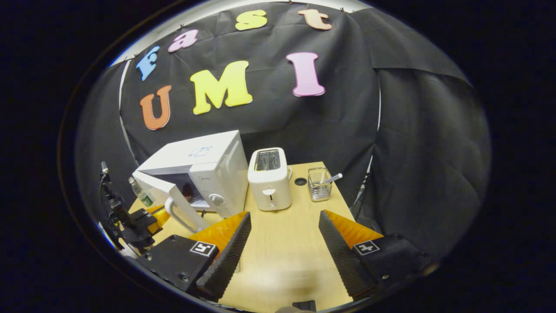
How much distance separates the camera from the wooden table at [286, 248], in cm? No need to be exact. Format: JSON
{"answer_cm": 31}
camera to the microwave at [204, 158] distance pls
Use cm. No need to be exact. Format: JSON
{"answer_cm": 34}
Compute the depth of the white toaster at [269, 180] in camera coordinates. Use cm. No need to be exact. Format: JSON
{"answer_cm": 38}
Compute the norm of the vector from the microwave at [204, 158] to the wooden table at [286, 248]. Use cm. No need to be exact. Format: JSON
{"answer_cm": 36}
